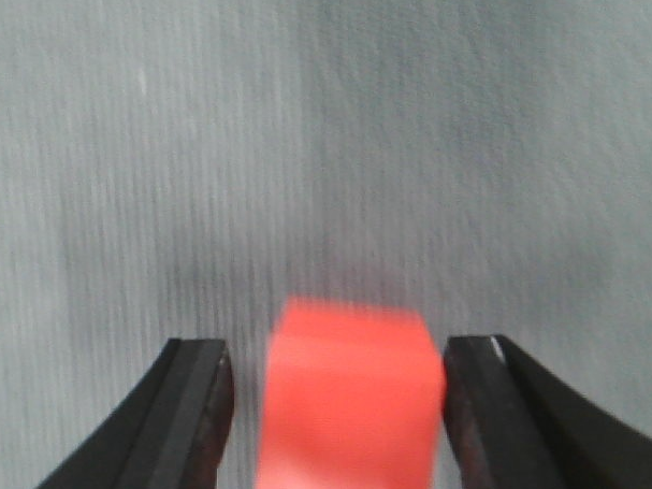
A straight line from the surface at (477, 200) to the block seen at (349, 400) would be 5.7 cm long.
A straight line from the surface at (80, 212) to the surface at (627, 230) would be 13.2 cm long.
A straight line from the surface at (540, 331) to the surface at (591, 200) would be 3.4 cm long.
